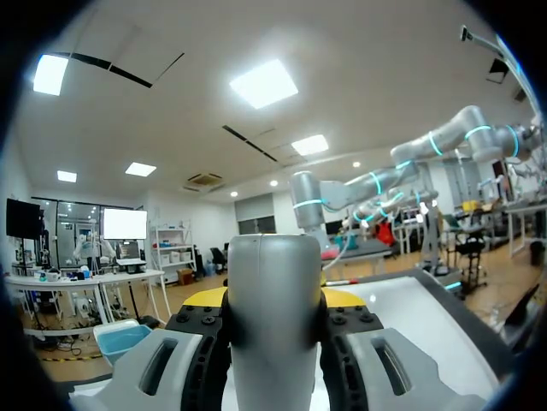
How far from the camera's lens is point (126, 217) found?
5.347 ft

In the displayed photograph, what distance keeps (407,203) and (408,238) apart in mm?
3119

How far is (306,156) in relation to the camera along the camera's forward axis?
379.0 centimetres

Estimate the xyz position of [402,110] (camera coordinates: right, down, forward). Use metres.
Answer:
(2.036, -1.659, 2.070)

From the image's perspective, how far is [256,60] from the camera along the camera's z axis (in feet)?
4.34

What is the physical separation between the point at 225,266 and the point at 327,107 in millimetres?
5107

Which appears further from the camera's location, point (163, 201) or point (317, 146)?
point (163, 201)

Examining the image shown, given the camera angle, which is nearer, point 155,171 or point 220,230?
point 155,171

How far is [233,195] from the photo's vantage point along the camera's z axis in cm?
561.5

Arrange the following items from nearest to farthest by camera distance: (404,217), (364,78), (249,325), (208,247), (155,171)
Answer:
1. (249,325)
2. (364,78)
3. (155,171)
4. (404,217)
5. (208,247)

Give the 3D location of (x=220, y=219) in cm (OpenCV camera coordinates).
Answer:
(-191.6, 25.1, 581.5)

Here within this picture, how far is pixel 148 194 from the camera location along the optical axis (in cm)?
401.1

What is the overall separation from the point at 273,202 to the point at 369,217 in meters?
4.19

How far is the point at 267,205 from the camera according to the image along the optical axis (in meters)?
5.66

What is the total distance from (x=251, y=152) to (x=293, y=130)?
0.97 m

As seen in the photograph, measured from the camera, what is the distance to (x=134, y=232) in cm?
170.2

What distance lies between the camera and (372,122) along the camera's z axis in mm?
2560

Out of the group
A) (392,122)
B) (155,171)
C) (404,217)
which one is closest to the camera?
(392,122)

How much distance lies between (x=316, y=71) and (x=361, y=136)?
1.93m

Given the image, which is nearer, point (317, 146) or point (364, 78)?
point (364, 78)

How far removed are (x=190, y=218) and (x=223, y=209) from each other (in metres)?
1.32

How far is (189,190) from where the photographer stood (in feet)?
15.58

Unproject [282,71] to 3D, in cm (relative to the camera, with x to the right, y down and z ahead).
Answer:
(4.8, -142.8, 143.6)
